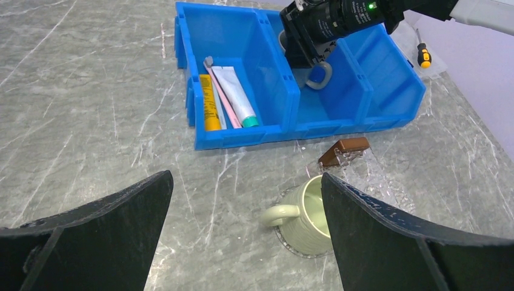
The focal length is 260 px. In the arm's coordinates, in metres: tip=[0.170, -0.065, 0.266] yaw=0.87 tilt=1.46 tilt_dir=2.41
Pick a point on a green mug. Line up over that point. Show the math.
Green mug: pixel (299, 217)
Going straight down, the gripper lands at: (197, 255)
Offset right in the image ≈ 0.119 m
Offset up in the image ≈ 0.040 m
Image right, in the arm's axes = (cos(yaw), sin(yaw)) = (cos(0.87), sin(0.87)) = (0.645, 0.764)
Image up, in the arm's axes = (-sin(yaw), cos(yaw)) = (-0.764, 0.645)
Move = offset right × image right + offset up × image up = 0.119 × (0.645, 0.764) + 0.040 × (-0.764, 0.645) = (0.046, 0.117) m
Target = tip + move = (0.170, -0.065) + (0.046, 0.117) = (0.216, 0.052) m
Distance to move = √(0.046² + 0.117²) = 0.126 m
Lined up already (within 0.02 m)? 0.126 ≥ 0.02, so no
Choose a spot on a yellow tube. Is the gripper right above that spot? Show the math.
Yellow tube: pixel (213, 125)
Going straight down, the gripper lands at: (197, 255)
Offset right in the image ≈ -0.003 m
Offset up in the image ≈ 0.195 m
Image right, in the arm's axes = (cos(yaw), sin(yaw)) = (cos(0.87), sin(0.87)) = (0.645, 0.764)
Image up, in the arm's axes = (-sin(yaw), cos(yaw)) = (-0.764, 0.645)
Move = offset right × image right + offset up × image up = -0.003 × (0.645, 0.764) + 0.195 × (-0.764, 0.645) = (-0.151, 0.123) m
Target = tip + move = (0.170, -0.065) + (-0.151, 0.123) = (0.019, 0.058) m
Distance to move = √((-0.151)² + 0.123²) = 0.195 m
Lined up (within 0.02 m)? 0.195 ≥ 0.02, so no
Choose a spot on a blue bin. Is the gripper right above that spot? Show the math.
Blue bin: pixel (368, 101)
Going straight down, the gripper lands at: (197, 255)
Offset right in the image ≈ 0.263 m
Offset up in the image ≈ 0.261 m
Image right, in the arm's axes = (cos(yaw), sin(yaw)) = (cos(0.87), sin(0.87)) = (0.645, 0.764)
Image up, in the arm's axes = (-sin(yaw), cos(yaw)) = (-0.764, 0.645)
Move = offset right × image right + offset up × image up = 0.263 × (0.645, 0.764) + 0.261 × (-0.764, 0.645) = (-0.030, 0.369) m
Target = tip + move = (0.170, -0.065) + (-0.030, 0.369) = (0.140, 0.304) m
Distance to move = √((-0.030)² + 0.369²) = 0.370 m
Lined up (within 0.02 m)? 0.370 ≥ 0.02, so no
